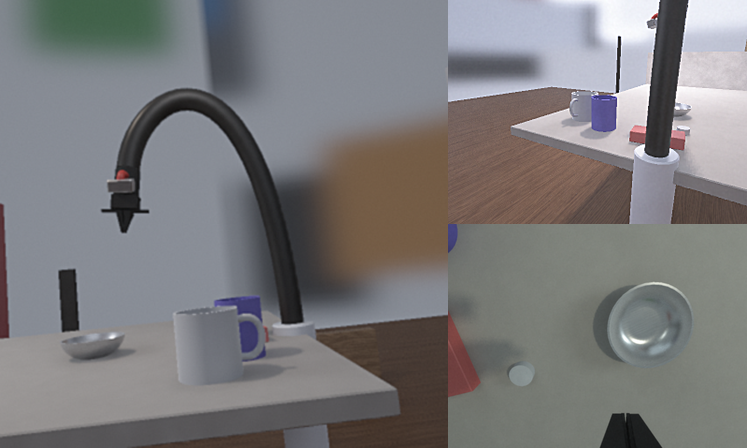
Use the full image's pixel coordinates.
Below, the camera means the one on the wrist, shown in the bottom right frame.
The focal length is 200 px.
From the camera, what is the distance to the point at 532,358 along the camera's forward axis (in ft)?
1.076

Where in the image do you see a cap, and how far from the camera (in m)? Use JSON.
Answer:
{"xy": [521, 373], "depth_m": 0.316}

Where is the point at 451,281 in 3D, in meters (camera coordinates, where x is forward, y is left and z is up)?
(0.286, 0.206, 0.077)

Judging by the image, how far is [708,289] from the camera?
12.55 inches

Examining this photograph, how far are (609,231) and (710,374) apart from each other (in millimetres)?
297

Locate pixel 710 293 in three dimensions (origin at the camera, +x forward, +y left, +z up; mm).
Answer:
(321, -180, 68)

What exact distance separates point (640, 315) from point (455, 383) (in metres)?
0.297

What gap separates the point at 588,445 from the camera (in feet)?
1.270

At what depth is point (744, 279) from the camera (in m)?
0.319

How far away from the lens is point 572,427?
0.372 metres

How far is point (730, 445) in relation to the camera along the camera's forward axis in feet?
1.364

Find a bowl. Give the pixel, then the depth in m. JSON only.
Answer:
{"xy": [650, 325], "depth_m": 0.323}

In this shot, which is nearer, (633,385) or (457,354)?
(457,354)

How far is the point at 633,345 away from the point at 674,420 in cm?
18.1

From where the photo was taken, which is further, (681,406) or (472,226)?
(681,406)

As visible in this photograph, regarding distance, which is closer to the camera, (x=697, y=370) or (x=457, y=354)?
(x=457, y=354)

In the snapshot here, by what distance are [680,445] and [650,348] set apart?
0.747 ft

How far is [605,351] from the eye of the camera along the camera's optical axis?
335 millimetres

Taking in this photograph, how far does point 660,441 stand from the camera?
0.398 m
